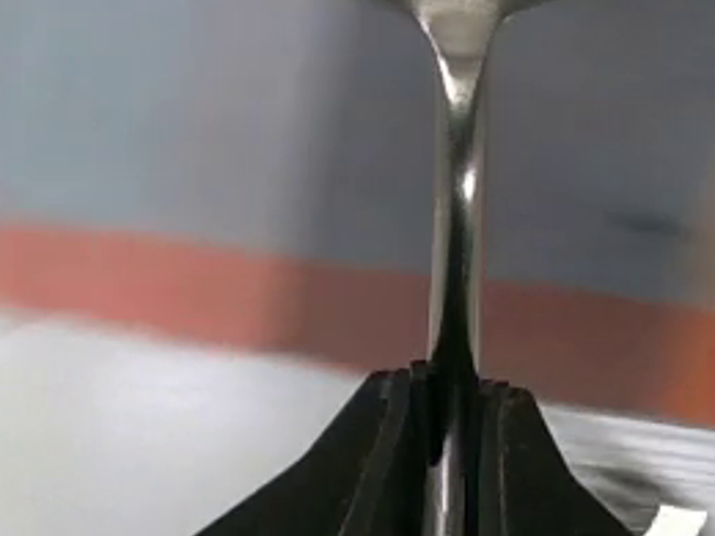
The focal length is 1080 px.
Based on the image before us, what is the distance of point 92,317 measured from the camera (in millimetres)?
268

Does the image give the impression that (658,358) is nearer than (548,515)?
No

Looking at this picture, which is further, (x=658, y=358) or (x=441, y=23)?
(x=658, y=358)

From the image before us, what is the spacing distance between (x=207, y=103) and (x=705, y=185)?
0.12m

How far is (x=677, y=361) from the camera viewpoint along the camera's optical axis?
282 millimetres

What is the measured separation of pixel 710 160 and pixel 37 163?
0.530ft

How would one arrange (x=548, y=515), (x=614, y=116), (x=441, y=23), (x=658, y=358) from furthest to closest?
1. (x=658, y=358)
2. (x=614, y=116)
3. (x=441, y=23)
4. (x=548, y=515)

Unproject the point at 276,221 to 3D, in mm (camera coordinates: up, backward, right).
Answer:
(11, -263, -19)

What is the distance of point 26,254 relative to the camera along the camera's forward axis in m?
0.26

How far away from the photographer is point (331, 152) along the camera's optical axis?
0.852 feet

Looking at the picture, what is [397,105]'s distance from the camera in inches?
10.14

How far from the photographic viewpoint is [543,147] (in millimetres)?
262

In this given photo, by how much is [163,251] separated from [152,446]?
56mm

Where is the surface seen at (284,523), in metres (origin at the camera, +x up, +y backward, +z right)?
(-0.022, -0.094, -0.006)

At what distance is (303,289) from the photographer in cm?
26.9

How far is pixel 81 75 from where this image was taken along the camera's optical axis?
251 mm

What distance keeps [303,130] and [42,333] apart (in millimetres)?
83

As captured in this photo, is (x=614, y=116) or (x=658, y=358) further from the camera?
(x=658, y=358)

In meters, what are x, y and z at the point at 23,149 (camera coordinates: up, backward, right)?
(0.027, -0.255, -0.075)

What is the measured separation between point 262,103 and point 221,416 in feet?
0.28

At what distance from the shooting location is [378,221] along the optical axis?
0.27m

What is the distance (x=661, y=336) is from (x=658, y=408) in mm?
21

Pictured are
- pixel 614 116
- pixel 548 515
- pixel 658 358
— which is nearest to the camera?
pixel 548 515
